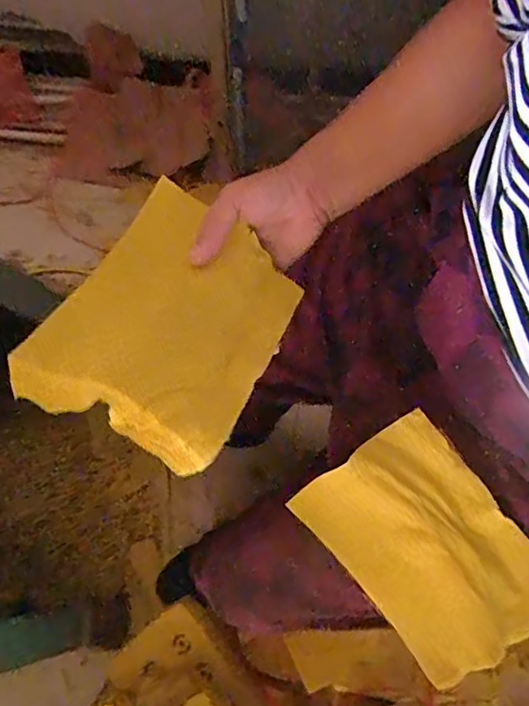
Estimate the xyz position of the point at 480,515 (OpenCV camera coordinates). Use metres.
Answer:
(0.170, 0.127, 0.437)

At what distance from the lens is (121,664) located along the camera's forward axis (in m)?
0.797

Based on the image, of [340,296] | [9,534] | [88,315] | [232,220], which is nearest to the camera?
[88,315]

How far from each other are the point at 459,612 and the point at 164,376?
305 mm

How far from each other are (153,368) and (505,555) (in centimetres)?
30.7

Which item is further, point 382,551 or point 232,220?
point 382,551

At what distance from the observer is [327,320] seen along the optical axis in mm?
536

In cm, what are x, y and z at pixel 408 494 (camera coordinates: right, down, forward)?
(11.8, 11.5, 45.5)

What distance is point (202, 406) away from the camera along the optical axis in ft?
1.143

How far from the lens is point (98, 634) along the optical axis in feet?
2.988

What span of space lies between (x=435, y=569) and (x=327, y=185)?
0.320 meters

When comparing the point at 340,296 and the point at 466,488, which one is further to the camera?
the point at 340,296

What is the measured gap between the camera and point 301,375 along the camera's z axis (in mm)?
534

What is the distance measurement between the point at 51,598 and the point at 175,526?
228 millimetres

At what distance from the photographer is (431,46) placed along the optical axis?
16.91 inches

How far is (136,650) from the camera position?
0.809 metres

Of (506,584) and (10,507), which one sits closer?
(506,584)

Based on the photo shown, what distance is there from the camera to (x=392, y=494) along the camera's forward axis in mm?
458

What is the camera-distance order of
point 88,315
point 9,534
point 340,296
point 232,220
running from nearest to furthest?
point 88,315, point 232,220, point 340,296, point 9,534

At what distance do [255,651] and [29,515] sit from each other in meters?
0.430

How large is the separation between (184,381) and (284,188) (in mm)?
179

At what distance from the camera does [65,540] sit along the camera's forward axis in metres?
0.942

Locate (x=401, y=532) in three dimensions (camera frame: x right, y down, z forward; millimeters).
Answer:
(113, 147, 457)
